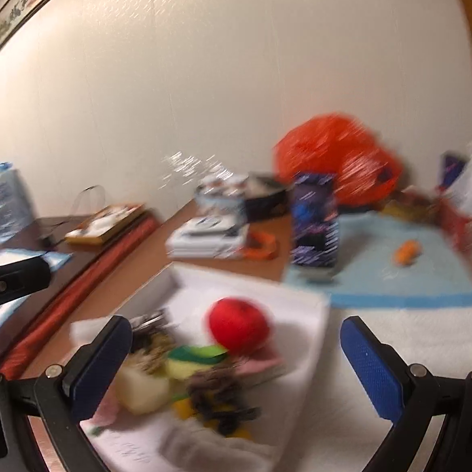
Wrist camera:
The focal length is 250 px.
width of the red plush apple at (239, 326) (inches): 2.4
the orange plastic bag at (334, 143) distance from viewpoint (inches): 19.6
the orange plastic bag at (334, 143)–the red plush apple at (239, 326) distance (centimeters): 46.4
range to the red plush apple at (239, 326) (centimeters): 21.6
